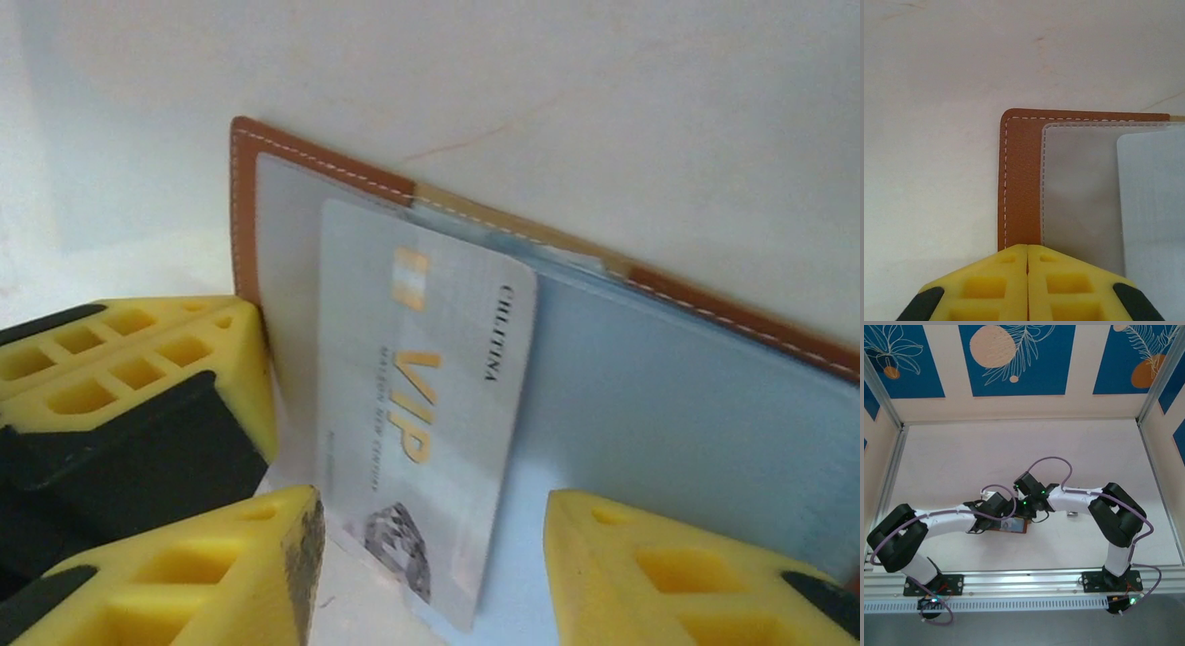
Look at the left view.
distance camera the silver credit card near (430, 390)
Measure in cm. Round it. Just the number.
12
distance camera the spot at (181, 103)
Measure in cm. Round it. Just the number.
15
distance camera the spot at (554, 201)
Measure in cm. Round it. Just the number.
9
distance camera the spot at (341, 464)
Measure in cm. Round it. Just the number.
15
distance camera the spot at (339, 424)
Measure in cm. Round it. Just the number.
14
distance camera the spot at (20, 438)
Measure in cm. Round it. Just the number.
9
